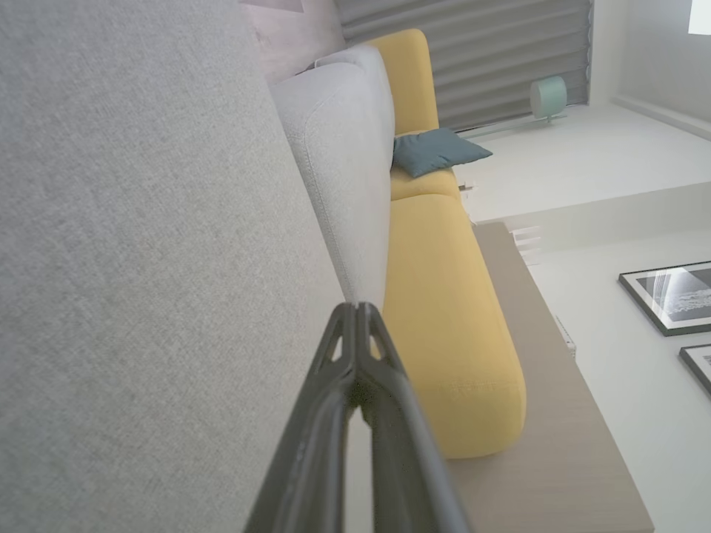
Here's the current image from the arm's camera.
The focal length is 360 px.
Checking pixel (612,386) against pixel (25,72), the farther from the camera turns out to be pixel (612,386).
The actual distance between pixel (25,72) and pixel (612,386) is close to 165 cm.
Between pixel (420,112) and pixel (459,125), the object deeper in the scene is pixel (459,125).
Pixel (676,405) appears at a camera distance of 116 cm.
